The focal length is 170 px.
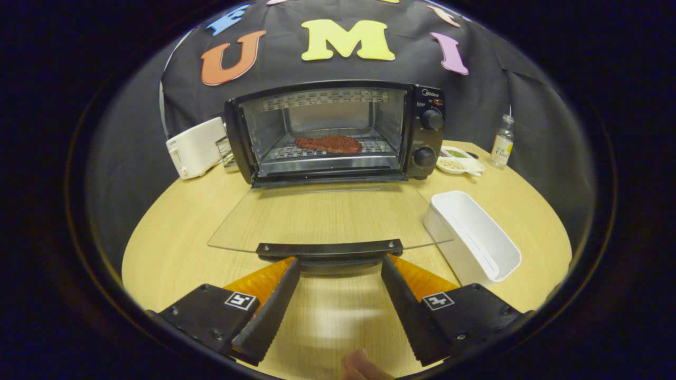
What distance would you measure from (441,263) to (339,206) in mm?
169

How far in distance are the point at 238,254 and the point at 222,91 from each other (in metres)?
0.695

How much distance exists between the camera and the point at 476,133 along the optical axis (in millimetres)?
606

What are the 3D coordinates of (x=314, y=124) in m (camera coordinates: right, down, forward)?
(-0.075, -0.210, 0.413)

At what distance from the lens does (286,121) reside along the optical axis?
39.9 cm

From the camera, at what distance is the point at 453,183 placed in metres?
0.296

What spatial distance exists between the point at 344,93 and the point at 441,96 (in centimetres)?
16.2

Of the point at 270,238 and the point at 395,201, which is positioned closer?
the point at 270,238

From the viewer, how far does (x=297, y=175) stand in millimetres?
277

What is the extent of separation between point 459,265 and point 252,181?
0.330 meters

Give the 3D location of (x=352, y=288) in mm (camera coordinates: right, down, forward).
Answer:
(10, 110, 144)

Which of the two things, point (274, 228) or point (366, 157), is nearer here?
point (274, 228)

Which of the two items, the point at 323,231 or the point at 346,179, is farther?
the point at 346,179

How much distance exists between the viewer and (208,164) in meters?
0.382

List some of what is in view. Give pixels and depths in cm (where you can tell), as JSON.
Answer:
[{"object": "white toaster", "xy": [195, 148]}, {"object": "dark handle bar", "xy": [330, 248], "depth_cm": 14.2}, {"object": "white rectangular tray", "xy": [475, 237], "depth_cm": 17.6}, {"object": "little bottle", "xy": [501, 142]}, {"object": "wire rack", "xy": [322, 152]}, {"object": "toaster oven", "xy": [338, 132]}]

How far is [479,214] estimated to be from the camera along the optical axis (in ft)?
0.559

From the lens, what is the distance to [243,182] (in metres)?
0.324

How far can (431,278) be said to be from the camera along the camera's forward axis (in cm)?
9.2
